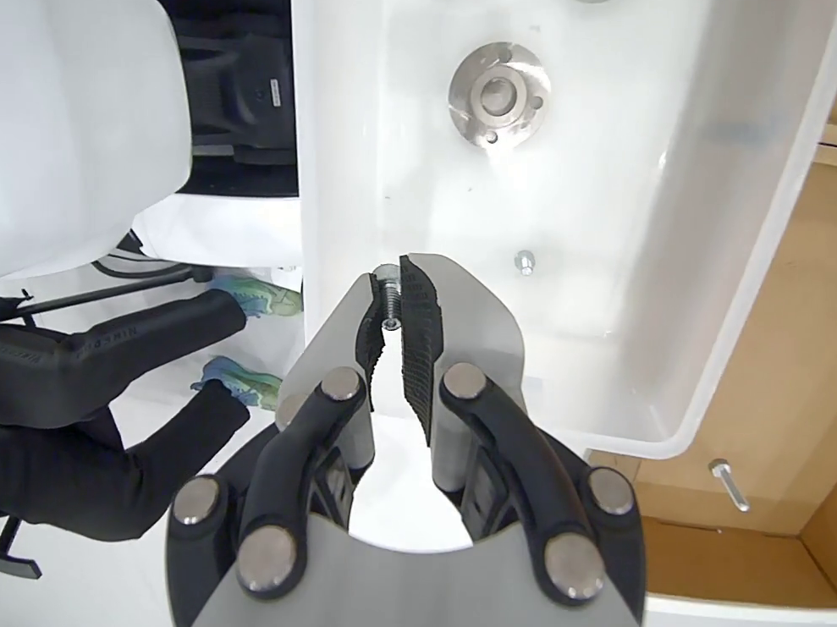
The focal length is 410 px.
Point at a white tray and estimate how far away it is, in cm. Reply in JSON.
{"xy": [641, 189], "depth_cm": 23.6}
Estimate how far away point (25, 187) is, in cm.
20.4
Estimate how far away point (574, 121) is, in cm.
22.8
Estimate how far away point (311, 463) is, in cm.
7.2
